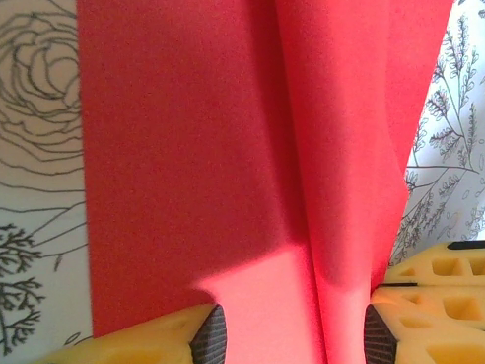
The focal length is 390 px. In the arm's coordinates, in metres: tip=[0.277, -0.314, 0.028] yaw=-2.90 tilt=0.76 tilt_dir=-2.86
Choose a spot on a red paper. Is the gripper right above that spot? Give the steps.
Red paper: pixel (184, 140)
Going straight down, the gripper lands at: (261, 296)
Offset right in the picture ≈ -0.016 m
Offset up in the picture ≈ 0.047 m
Picture right, in the arm's axes = (cos(yaw), sin(yaw)) = (cos(-2.90), sin(-2.90)) = (-0.971, -0.239)
Picture up, in the arm's axes = (-sin(yaw), cos(yaw)) = (0.239, -0.971)
Move = offset right × picture right + offset up × picture up = -0.016 × (-0.971, -0.239) + 0.047 × (0.239, -0.971) = (0.027, -0.042) m
Target = tip + move = (0.277, -0.314) + (0.027, -0.042) = (0.304, -0.356) m
Distance to move = √(0.027² + (-0.042)²) = 0.050 m
Lined up (within 0.02 m)? 0.050 ≥ 0.02, so no
